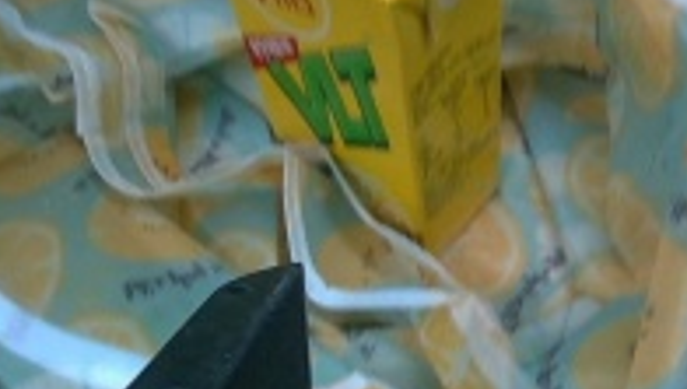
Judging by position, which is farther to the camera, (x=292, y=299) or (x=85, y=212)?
(x=85, y=212)

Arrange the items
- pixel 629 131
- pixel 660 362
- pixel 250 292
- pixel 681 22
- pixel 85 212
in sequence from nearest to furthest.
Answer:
pixel 250 292 → pixel 660 362 → pixel 681 22 → pixel 629 131 → pixel 85 212

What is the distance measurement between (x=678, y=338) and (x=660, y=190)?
5.2cm

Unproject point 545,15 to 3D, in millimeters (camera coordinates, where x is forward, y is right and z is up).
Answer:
(259, 69, 61)

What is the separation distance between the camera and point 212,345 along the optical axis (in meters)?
0.082

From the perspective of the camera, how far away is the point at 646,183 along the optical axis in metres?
0.216

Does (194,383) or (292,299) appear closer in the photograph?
(194,383)

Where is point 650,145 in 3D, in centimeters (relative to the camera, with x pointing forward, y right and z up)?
(21.2, 8.9, 1.5)

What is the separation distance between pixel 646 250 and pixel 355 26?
109mm

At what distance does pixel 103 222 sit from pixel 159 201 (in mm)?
17

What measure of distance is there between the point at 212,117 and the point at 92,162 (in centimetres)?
4.6

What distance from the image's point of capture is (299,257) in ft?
0.716

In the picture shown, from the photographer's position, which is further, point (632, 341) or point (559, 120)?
point (559, 120)

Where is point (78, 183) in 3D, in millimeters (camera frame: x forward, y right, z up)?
(258, -81, 2)

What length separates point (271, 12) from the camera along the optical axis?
20.4 cm

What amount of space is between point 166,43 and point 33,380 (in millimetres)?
120

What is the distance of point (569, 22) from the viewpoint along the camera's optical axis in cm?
25.7

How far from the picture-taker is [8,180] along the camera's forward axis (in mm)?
265

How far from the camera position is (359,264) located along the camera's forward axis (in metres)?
0.229

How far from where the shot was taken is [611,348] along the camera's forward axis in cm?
21.3

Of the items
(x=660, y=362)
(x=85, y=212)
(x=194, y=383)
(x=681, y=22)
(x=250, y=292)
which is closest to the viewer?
(x=194, y=383)

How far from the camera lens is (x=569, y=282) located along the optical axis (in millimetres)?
232

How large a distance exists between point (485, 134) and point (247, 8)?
0.249ft
